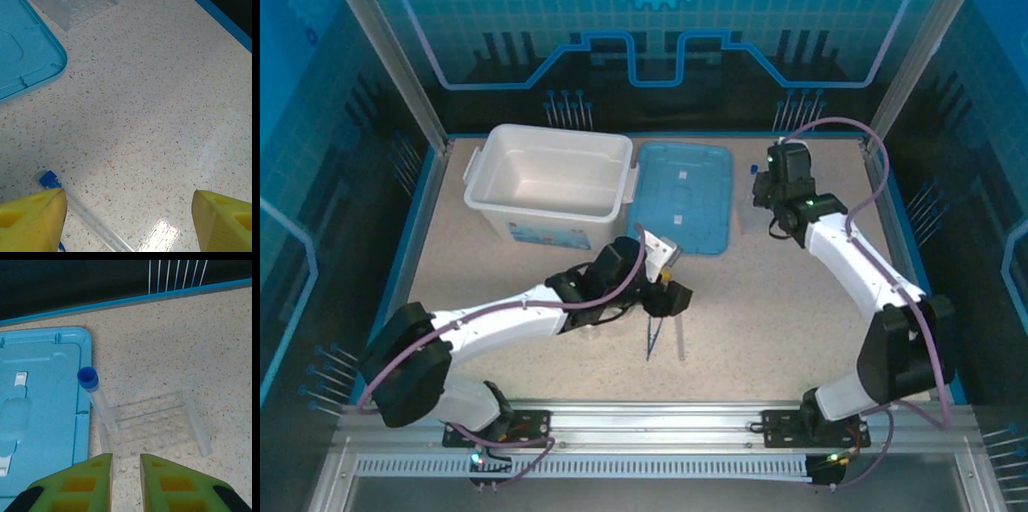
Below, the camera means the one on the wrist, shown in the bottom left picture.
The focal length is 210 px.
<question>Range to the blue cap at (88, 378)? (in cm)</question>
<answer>Approximately 15.7 centimetres.</answer>
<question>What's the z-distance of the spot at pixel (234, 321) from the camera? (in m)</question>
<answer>That's 0.377 metres.</answer>
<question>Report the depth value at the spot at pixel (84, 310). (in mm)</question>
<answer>Close to 427 millimetres.</answer>
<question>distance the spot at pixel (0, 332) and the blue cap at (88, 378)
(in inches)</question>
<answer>Approximately 13.2 inches.</answer>
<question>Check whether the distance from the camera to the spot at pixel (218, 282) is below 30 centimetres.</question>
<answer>No.</answer>
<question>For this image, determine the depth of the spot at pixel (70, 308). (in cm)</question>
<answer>Approximately 43.9 centimetres.</answer>
